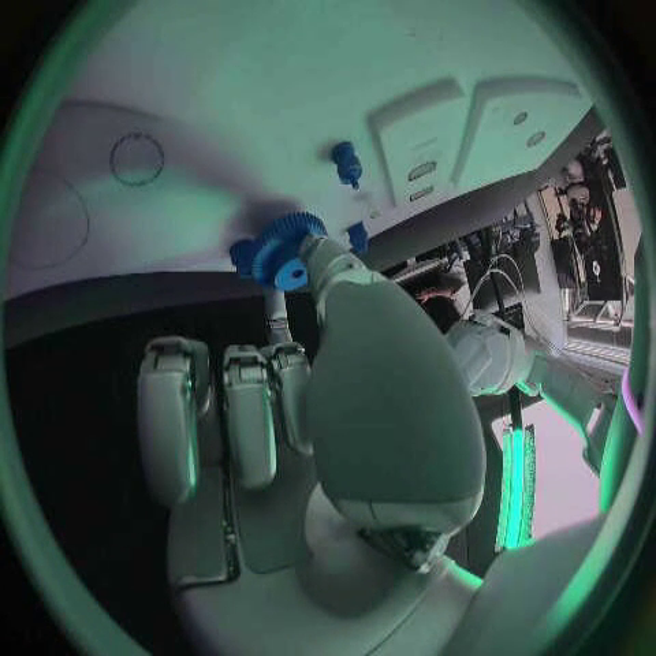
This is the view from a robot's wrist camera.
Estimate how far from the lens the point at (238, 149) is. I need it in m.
I'd estimate 0.064 m.
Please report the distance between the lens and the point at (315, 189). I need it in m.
0.114 m or so.
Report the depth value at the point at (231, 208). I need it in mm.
About 98 mm from the camera.
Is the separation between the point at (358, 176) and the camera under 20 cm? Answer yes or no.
Yes.
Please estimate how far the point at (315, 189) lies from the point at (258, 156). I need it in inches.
Estimated: 2.0 in.
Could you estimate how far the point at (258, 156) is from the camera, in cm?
7.3 cm from the camera.
